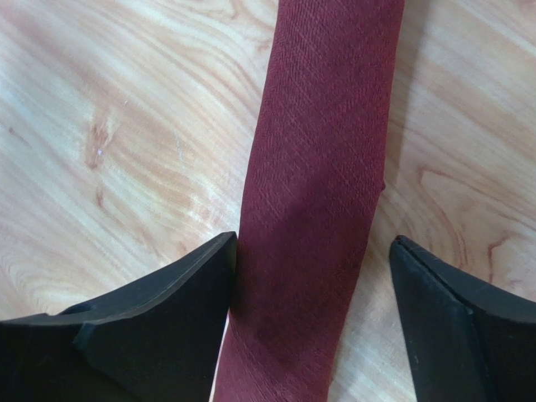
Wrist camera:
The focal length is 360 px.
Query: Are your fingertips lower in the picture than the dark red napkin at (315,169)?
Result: Yes.
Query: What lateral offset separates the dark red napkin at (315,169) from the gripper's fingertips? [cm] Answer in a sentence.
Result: My estimate is 0.1 centimeters right.
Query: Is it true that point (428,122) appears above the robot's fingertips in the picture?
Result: Yes.
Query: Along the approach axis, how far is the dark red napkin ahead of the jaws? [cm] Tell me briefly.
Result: 0.8 centimeters.
